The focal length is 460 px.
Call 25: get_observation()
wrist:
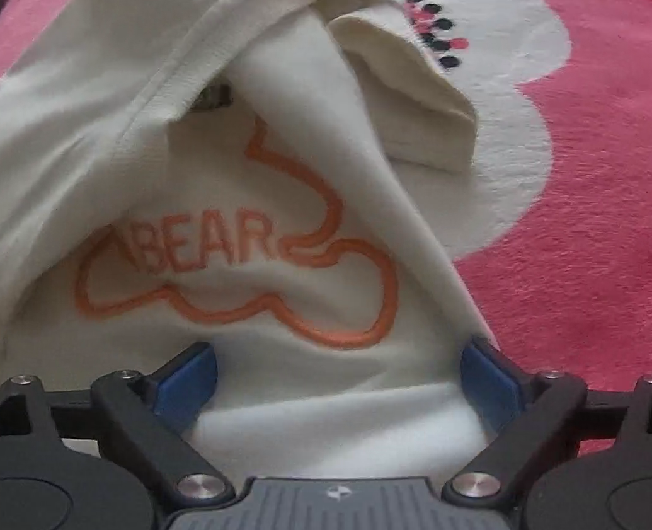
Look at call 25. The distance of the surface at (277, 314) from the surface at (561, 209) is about 12.1 centimeters.
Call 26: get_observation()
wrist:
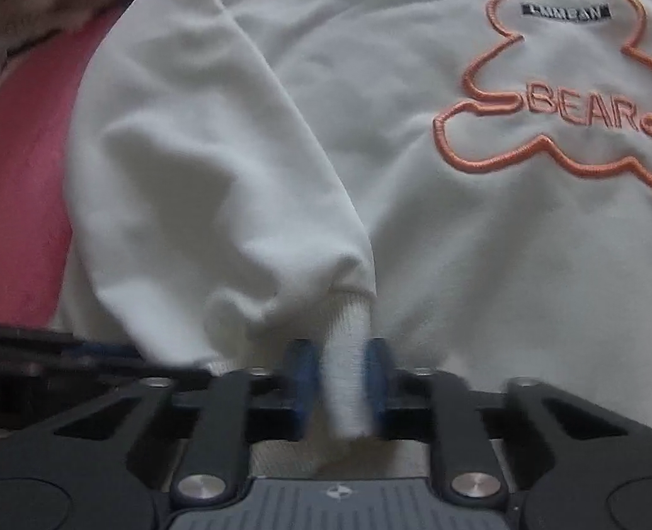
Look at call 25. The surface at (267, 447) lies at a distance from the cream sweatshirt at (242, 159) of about 9.1 centimeters.
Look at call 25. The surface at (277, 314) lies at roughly 14.1 centimeters from the camera.
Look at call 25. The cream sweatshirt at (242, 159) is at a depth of 15.2 centimeters.
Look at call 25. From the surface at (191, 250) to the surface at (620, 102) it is 21.0 centimeters.
